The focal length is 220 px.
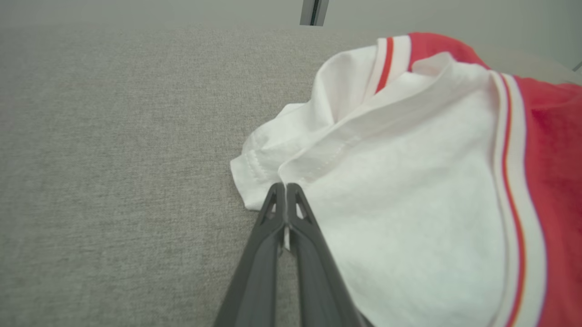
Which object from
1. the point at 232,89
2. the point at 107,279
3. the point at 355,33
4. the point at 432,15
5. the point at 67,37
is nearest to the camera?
the point at 107,279

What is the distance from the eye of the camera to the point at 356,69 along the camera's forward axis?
11.7 cm

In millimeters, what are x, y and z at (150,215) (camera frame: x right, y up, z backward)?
(-71, -21, -112)

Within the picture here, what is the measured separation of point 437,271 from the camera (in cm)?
9.2

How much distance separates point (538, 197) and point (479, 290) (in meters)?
0.055

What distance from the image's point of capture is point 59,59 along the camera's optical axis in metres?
0.187

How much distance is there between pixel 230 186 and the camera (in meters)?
0.128

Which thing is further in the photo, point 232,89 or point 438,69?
point 232,89

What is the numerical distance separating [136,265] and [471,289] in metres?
0.144

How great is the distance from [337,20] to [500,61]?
0.411 meters

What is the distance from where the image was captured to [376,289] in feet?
0.307

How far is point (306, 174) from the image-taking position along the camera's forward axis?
0.113 m

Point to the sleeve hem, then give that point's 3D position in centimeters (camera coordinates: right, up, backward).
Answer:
(291, 164), at (0.0, 0.5, -11.1)

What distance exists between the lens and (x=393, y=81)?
106 millimetres

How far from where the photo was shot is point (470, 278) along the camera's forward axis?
0.291 ft

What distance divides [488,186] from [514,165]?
18 millimetres

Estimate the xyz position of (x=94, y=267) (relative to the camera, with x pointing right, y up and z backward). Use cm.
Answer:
(-8.8, -4.2, -9.6)

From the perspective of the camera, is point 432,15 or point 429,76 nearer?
point 429,76
